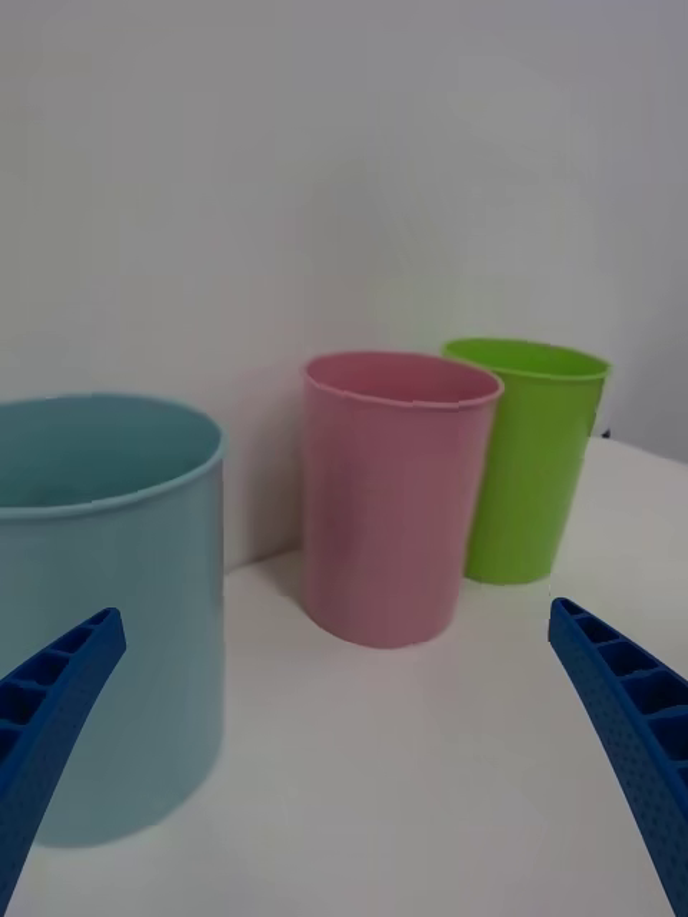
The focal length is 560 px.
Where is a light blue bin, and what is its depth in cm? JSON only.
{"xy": [164, 549], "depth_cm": 26.9}
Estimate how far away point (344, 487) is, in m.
0.432
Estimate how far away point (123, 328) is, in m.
0.428
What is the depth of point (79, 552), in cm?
24.3
